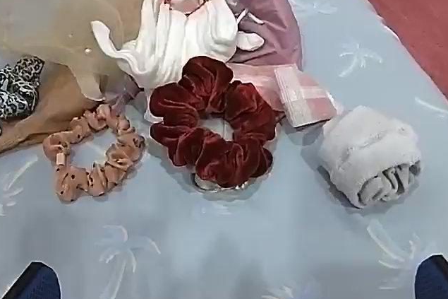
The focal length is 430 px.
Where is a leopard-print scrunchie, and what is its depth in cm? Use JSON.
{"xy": [7, 97], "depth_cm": 30.6}
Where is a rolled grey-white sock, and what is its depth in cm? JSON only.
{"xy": [370, 156], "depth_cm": 23.7}
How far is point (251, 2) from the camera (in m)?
0.331
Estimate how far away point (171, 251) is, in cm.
25.0
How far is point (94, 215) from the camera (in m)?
0.270
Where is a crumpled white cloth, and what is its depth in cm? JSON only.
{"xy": [183, 29], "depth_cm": 30.3}
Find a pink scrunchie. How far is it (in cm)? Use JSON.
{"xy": [93, 153], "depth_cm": 30.5}
